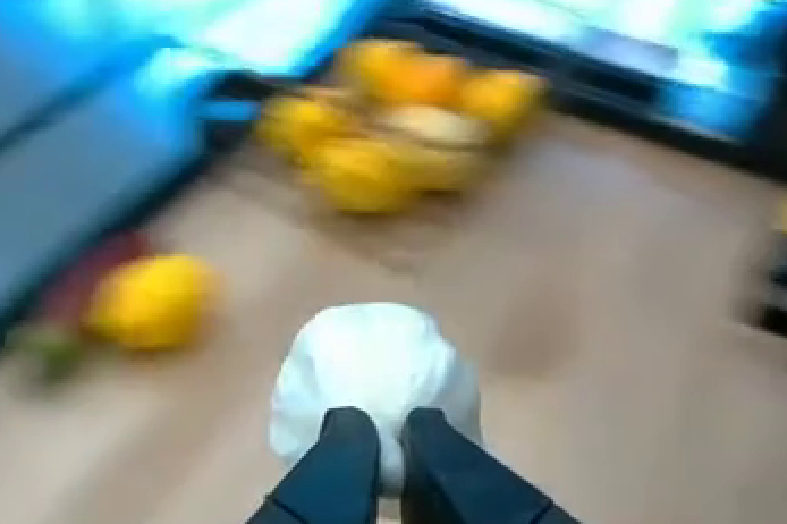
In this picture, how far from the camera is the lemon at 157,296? 41.5 centimetres
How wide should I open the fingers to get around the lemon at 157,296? 6.7 centimetres
